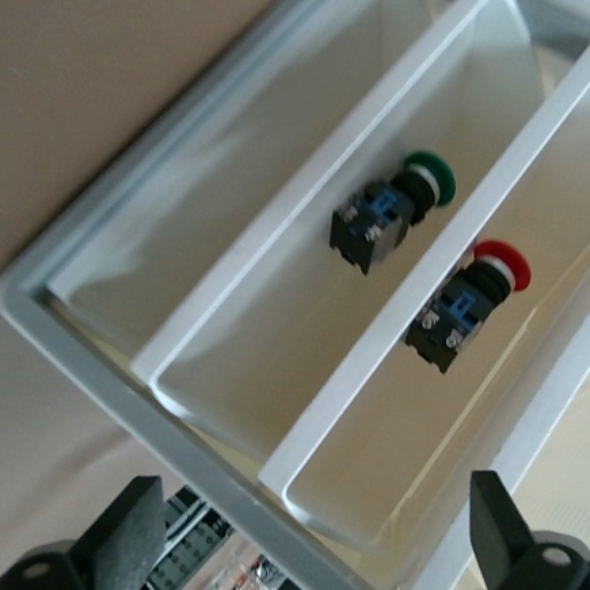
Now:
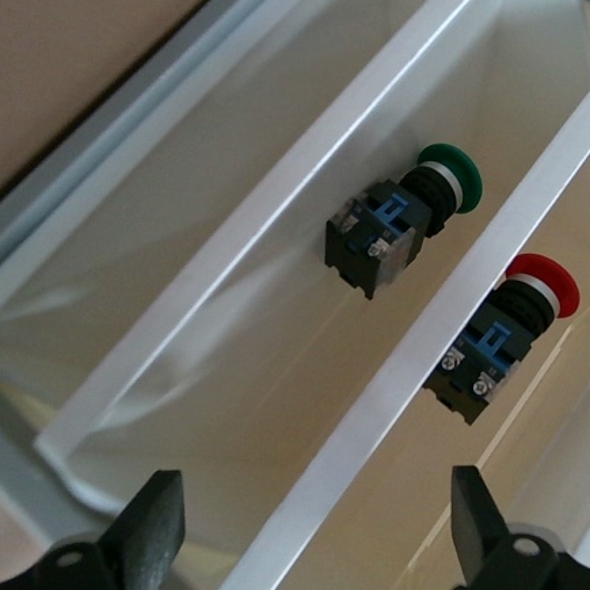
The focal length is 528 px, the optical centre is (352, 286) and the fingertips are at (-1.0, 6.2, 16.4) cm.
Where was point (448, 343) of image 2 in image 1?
[421, 304]
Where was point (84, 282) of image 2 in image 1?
[149, 256]
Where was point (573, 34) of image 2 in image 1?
[525, 68]
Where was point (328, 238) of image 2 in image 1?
[334, 225]
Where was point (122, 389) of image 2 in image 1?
[192, 331]
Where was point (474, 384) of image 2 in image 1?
[446, 339]
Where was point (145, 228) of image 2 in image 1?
[194, 215]
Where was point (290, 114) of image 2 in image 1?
[305, 126]
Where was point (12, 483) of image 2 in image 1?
[114, 398]
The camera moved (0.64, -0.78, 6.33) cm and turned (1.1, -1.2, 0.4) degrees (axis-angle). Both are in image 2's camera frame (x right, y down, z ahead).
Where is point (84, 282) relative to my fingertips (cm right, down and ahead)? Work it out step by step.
Same point in image 1: (149, 256)
Lens distortion: small
With the camera's turn undone = (149, 256) rotated by (-1.1, 1.2, -0.4) degrees = (162, 268)
Parallax in x = 162 - 84 = 78 px
Pixels from centre = 162 - 352 = -190 px
Depth = (focal length * move right - pixels from centre * move ahead) / parallax = (528 * 0.64 - (-190) * 6.33) / 78 = (337.92 - (-1202.7)) / 78 = 1540.62 / 78 = 19.8 cm
Right of the camera = (x - centre x) * depth / focal length = (84 - 352) * 19.8 / 528 = -10.1 cm
Down from the camera = (y - centre y) * depth / focal length = (282 - 286) * 19.8 / 528 = -0.1 cm
From the fingertips = (right, down, depth) - fingertips = (-10.1, -0.1, 19.8) - (-1.0, 6.2, 16.4) = (-9.1, -6.3, 3.4) cm
Between the fingers? no
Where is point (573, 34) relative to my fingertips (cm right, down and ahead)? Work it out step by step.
Same point in image 1: (525, 68)
Lens distortion: small
With the camera's turn undone = (525, 68) rotated by (-1.1, 1.2, -0.4) degrees = (534, 77)
Parallax in y = 77 - 34 = 43 px
Pixels from centre = 77 - 286 = -209 px
Depth = (focal length * move down - pixels from centre * move ahead) / parallax = (528 * (-0.78) - (-209) * 6.33) / 43 = (-411.84 - (-1322.97)) / 43 = 911.13 / 43 = 21.2 cm
Right of the camera = (x - centre x) * depth / focal length = (573 - 352) * 21.2 / 528 = 8.9 cm
Down from the camera = (y - centre y) * depth / focal length = (34 - 286) * 21.2 / 528 = -10.1 cm
From the fingertips = (right, down, depth) - fingertips = (8.9, -10.1, 21.2) - (-1.0, 6.2, 16.4) = (9.9, -16.3, 4.8) cm
Between the fingers? no
